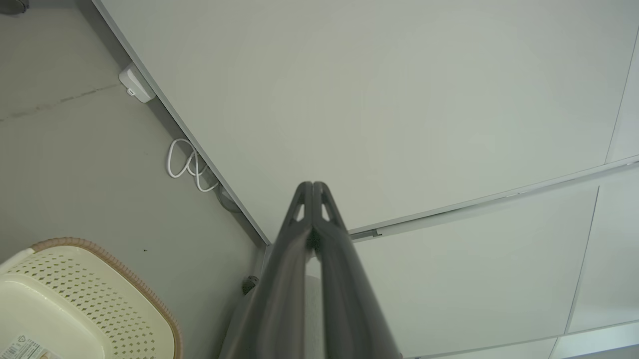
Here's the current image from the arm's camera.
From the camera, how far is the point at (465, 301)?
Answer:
1142 millimetres
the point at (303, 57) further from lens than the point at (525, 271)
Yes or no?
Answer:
No
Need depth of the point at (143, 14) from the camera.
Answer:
562 millimetres
